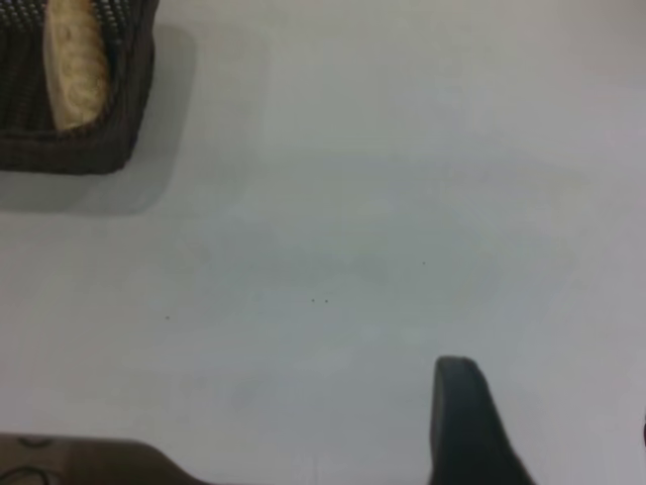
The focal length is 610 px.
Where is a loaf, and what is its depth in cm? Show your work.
Pixel: (76, 61)
Edge pixels: (44, 67), (106, 59)
Size in the image = √((106 − 44)² + (67 − 59)²) = 63 px
Physical size ≈ 5.1 cm
Depth = focal length × physical size ÷ size in the image = 610 × 5.1 ÷ 63 = 49.4 cm
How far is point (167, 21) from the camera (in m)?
0.579
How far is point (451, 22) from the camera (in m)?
0.564
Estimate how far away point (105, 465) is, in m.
0.407
